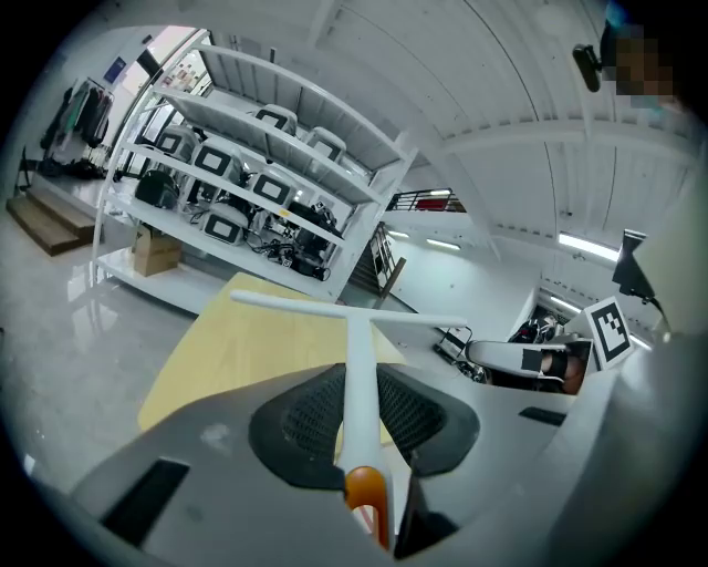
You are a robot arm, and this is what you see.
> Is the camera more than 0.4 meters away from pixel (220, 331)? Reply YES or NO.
NO
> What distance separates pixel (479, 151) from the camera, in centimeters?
Approximately 135.2 centimeters.
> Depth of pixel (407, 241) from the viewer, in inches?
Approximately 204.2 inches.
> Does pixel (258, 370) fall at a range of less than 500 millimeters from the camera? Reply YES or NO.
YES
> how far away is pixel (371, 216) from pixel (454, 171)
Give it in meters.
It comes to 1.515 meters.
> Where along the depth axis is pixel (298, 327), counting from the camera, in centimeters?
Approximately 38.4 centimeters.
